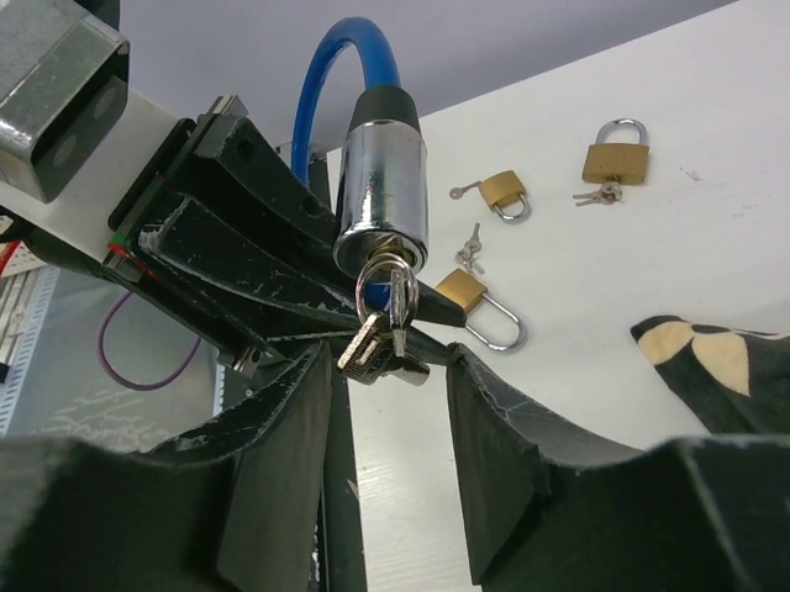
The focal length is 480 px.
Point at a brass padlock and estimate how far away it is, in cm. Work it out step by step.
Pixel: (621, 163)
Edge pixels: (589, 148), (648, 153)
Apparent size = √((648 − 589)² + (153 − 148)²) = 59 px
Physical size ≈ 6.5 cm
Depth = focal length × physical size / apparent size = 480 × 6.5 / 59 = 52.9 cm
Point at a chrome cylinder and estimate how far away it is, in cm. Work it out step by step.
Pixel: (383, 200)
Edge pixels: (338, 198), (426, 198)
Apparent size = 426 − 338 = 88 px
Physical size ≈ 2.3 cm
Depth = focal length × physical size / apparent size = 480 × 2.3 / 88 = 12.5 cm
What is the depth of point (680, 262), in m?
0.489
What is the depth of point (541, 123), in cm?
64.8
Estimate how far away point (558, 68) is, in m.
0.697
